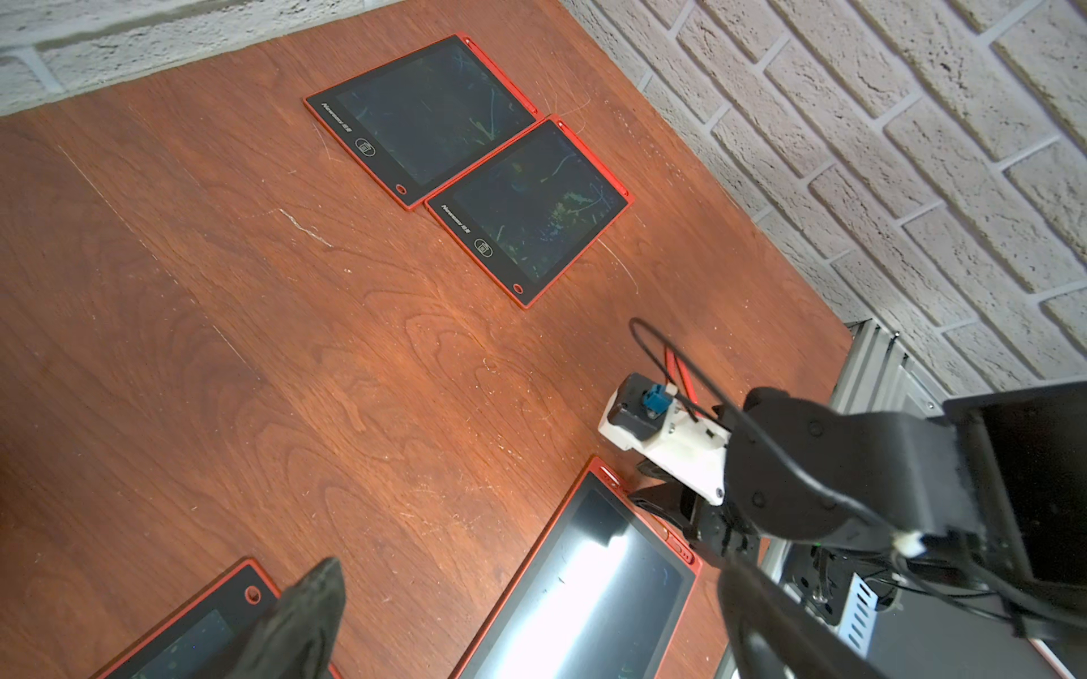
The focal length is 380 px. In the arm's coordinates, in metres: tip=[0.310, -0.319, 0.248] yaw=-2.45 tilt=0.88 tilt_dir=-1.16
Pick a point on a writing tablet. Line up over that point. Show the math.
Writing tablet: pixel (590, 606)
Where the gripper would land: (444, 526)
Offset right in the picture ≈ 0.125 m
Offset up in the picture ≈ -0.059 m
Picture right, in the arm's axes = (cos(yaw), sin(yaw)) = (cos(-2.45), sin(-2.45)) = (-0.770, -0.638)
Picture up, in the arm's axes = (-sin(yaw), cos(yaw)) = (0.638, -0.770)
Move = offset right × picture right + offset up × picture up = 0.125 × (-0.770, -0.638) + (-0.059) × (0.638, -0.770) = (-0.134, -0.034) m
New position = tip + move = (0.310, -0.319) + (-0.134, -0.034) = (0.176, -0.353) m
Length of the move = √((-0.134)² + (-0.034)²) = 0.138 m
Already lined up (within 0.02 m)? 0.138 ≥ 0.02, so no
